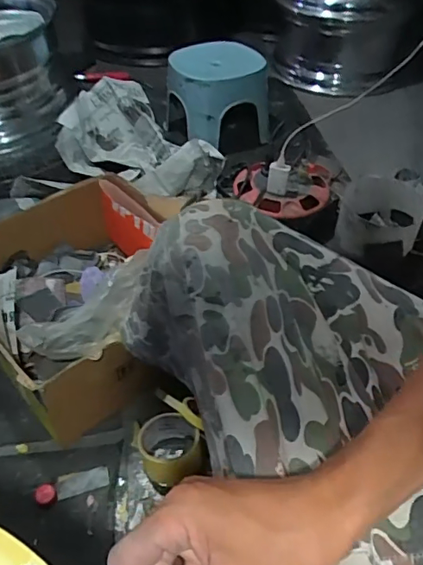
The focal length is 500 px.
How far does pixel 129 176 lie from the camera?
46.16 inches

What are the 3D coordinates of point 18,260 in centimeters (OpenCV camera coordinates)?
(-36.1, -4.1, 93.8)

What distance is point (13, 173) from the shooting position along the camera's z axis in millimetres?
1060

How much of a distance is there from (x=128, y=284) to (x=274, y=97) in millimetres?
1194

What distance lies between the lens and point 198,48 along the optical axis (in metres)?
1.296

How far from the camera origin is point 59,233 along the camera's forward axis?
0.955 metres

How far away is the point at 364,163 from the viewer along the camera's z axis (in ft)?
4.753

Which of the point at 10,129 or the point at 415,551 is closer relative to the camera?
the point at 415,551

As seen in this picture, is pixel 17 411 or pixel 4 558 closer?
pixel 4 558

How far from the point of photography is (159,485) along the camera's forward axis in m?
0.699

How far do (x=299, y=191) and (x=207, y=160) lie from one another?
21.8 centimetres

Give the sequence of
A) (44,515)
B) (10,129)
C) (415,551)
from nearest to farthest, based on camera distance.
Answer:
1. (415,551)
2. (44,515)
3. (10,129)

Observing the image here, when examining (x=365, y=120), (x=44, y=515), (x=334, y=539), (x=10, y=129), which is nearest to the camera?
(x=334, y=539)

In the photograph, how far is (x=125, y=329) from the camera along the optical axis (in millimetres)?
557

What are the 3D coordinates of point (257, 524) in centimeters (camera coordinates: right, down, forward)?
(2.4, 12.4, 25.4)

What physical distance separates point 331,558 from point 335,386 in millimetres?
134

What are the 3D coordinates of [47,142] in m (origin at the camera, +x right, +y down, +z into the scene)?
(-0.359, -0.305, 1.102)

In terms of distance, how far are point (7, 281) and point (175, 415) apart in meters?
0.325

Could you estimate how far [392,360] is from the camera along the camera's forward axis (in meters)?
0.389

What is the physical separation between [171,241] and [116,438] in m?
0.456

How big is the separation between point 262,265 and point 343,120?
110.8 cm

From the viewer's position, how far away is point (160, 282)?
18.58 inches

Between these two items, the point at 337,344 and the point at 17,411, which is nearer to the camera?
the point at 337,344
